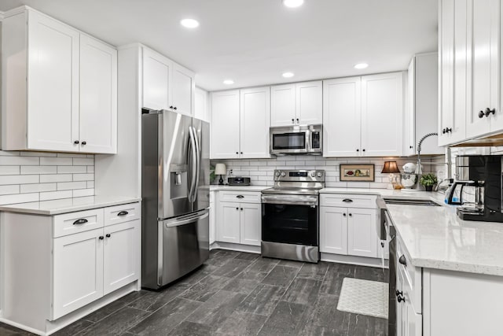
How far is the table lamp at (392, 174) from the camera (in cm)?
386.9
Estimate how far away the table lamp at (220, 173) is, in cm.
475.8
